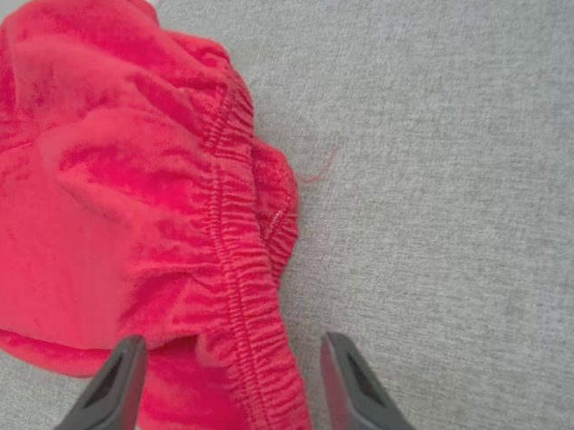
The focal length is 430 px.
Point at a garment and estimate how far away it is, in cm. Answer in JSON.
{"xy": [70, 134], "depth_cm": 13.4}
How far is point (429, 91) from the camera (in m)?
0.17
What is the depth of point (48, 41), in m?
0.14
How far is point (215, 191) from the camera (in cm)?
13.1
